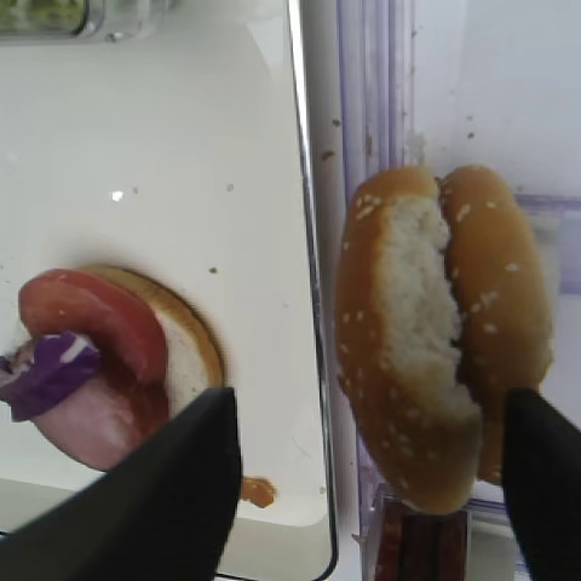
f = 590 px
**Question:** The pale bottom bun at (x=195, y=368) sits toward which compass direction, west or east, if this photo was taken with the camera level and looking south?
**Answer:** East.

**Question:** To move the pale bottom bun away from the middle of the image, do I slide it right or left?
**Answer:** Left.

